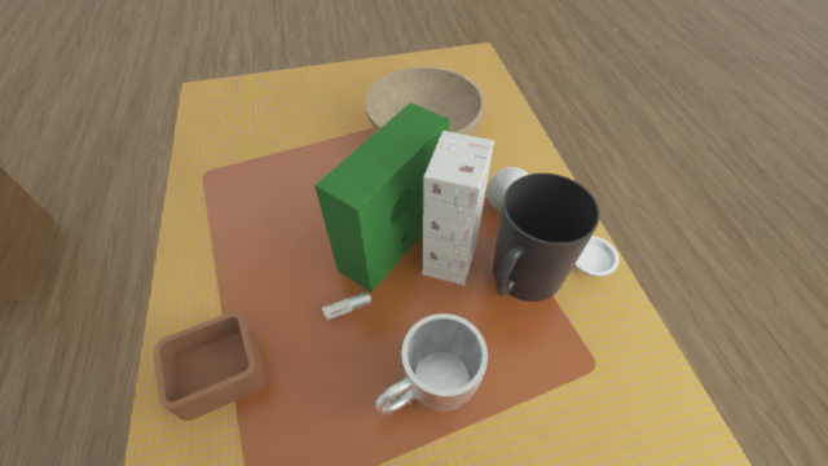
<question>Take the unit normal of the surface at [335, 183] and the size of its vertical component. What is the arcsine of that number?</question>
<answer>90 degrees</answer>
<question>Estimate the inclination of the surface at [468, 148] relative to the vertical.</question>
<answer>90 degrees</answer>
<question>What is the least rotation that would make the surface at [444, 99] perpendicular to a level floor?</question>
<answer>48 degrees</answer>
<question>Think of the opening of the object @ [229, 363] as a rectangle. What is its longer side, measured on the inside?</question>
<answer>7.2cm</answer>
